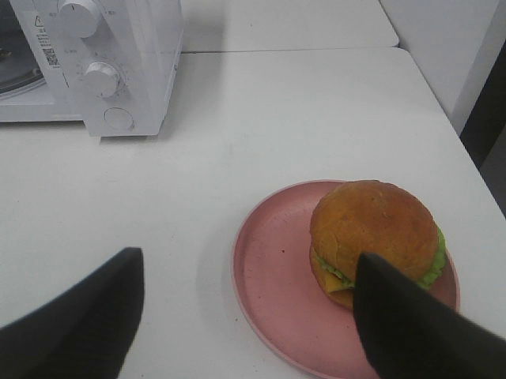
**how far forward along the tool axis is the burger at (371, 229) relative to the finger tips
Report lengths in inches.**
5.0 in

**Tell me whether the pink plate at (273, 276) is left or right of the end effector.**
Right

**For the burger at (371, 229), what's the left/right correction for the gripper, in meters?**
Right 0.080 m

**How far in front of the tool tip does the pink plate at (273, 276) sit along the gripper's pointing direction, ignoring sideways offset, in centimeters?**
21.4 cm

